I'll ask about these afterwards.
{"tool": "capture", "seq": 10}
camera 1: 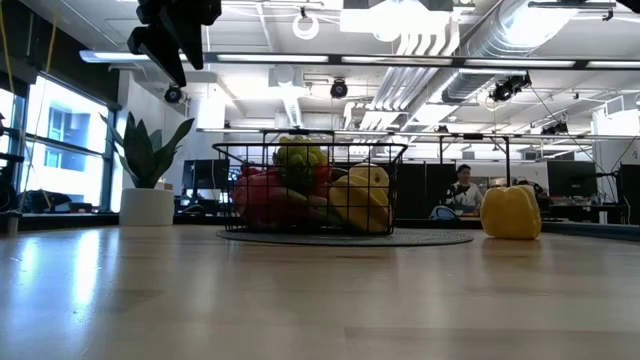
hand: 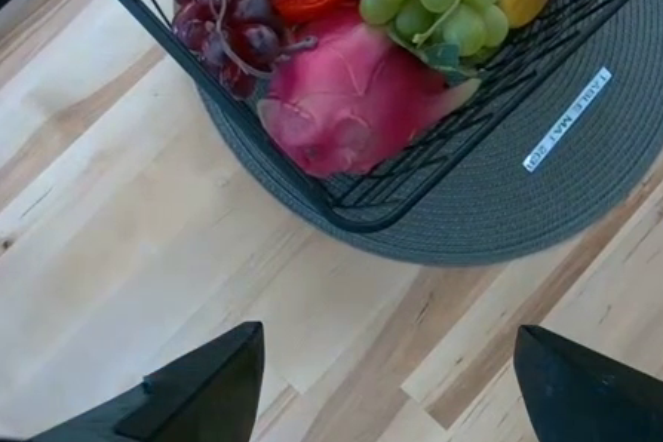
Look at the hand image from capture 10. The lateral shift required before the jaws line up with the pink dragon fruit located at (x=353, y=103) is 1.2 centimetres to the left.
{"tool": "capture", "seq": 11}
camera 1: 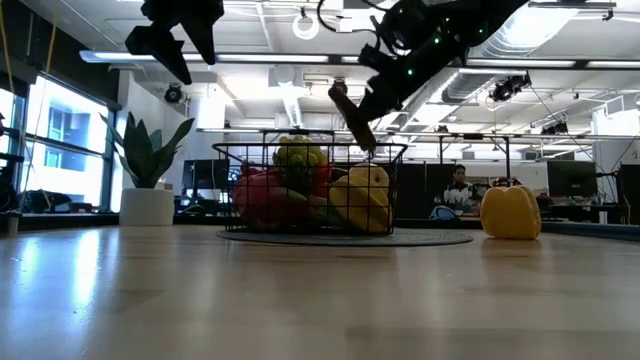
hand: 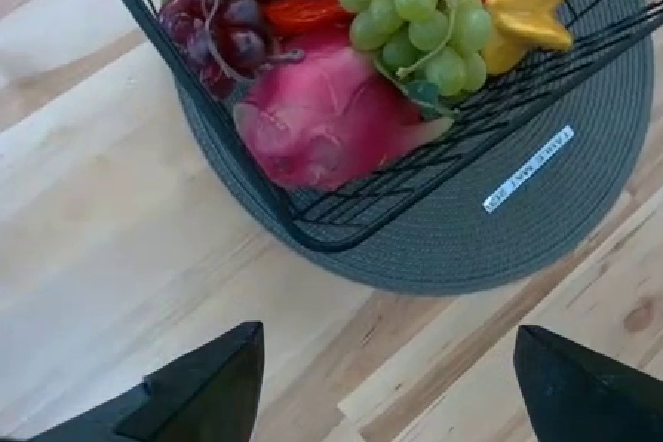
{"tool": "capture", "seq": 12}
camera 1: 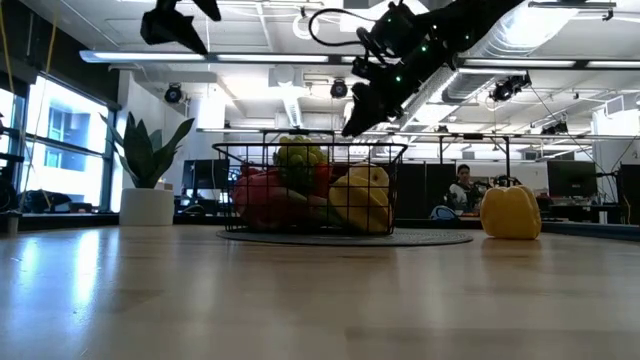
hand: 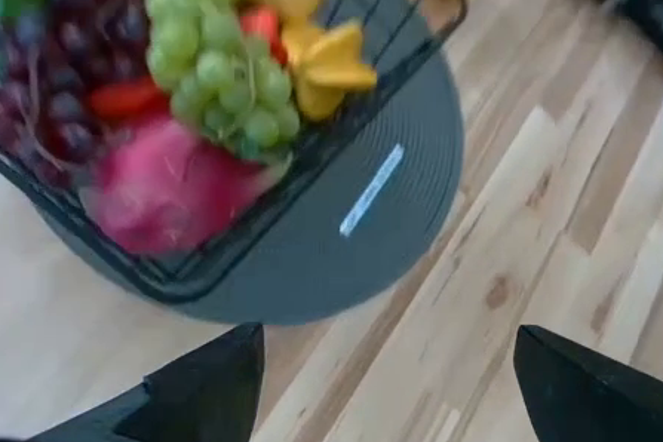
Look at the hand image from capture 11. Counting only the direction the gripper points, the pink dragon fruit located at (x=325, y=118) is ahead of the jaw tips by 15.9 centimetres.
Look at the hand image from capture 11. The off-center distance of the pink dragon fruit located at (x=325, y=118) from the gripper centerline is 2.6 centimetres to the left.
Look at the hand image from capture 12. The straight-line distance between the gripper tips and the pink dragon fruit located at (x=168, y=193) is 20.6 centimetres.
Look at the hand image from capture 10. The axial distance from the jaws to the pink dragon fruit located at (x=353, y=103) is 15.9 centimetres.
